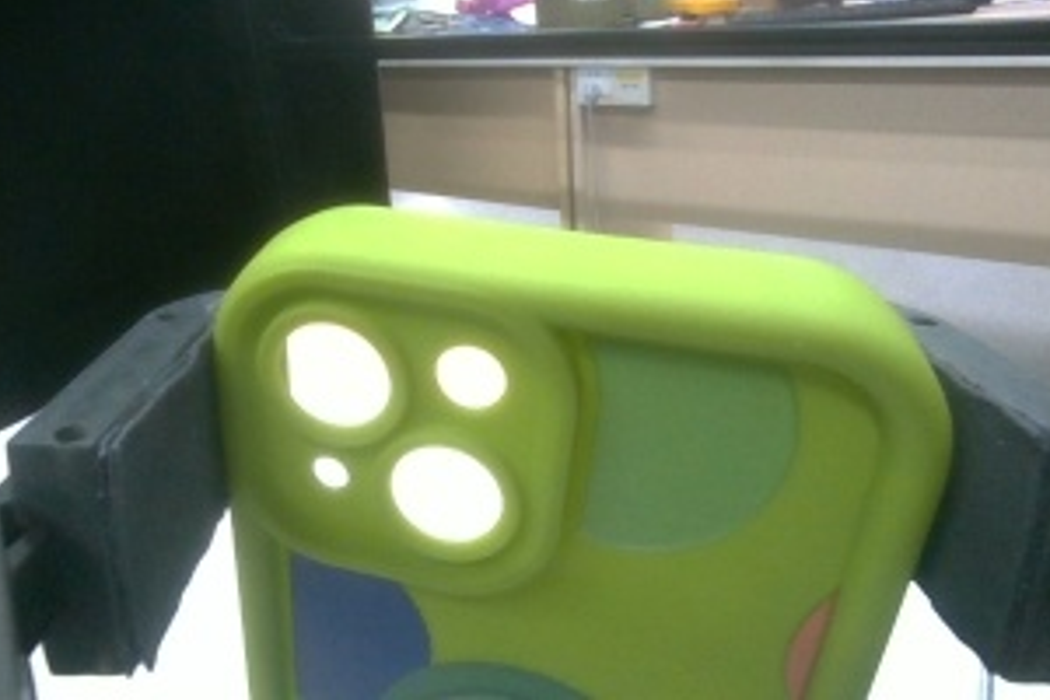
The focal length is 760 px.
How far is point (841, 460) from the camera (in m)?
0.08
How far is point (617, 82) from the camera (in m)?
1.63
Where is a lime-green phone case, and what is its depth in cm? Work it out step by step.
Position in the image: (589, 442)
Edge pixels: (229, 453), (946, 453)
Size in the image = 946 - 229 = 717 px
Real size ≈ 7.7 cm
Distance from the camera = focal length * real size / size in the image = 760 * 7.7 / 717 = 8.2 cm
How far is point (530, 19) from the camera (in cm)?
183.7
